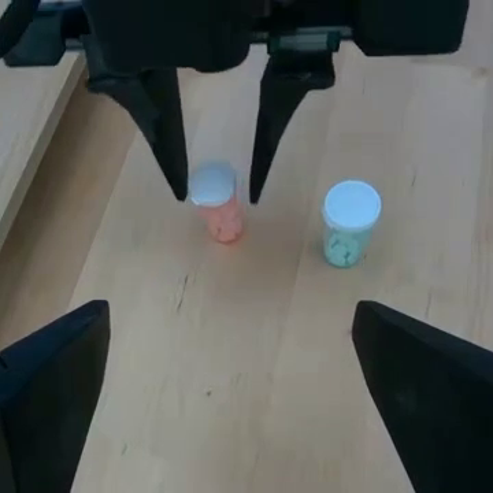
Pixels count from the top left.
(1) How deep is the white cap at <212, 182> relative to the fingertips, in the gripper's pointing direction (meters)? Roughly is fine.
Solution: 0.14 meters.
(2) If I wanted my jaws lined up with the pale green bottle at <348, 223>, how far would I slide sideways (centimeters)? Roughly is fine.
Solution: Right 7 centimeters.
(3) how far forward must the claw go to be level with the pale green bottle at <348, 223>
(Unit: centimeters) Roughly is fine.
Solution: 11 centimeters.
